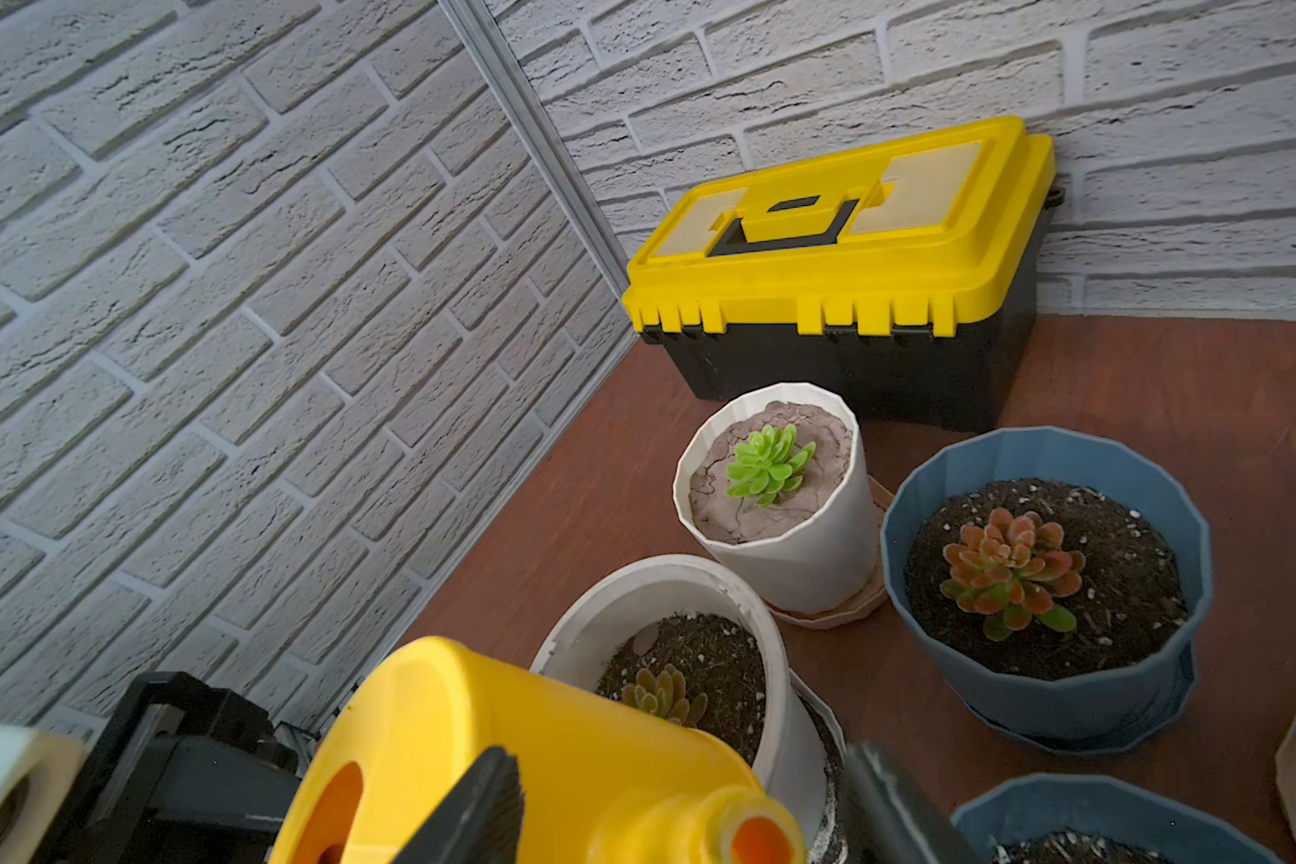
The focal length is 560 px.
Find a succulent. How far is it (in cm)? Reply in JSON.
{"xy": [1012, 567], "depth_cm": 28.1}
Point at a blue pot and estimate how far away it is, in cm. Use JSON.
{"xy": [1095, 705], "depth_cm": 24.7}
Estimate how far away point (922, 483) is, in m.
0.33
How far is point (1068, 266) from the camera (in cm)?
51.1
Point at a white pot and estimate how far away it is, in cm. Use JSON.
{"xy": [803, 567], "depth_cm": 37.1}
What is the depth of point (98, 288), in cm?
51.3
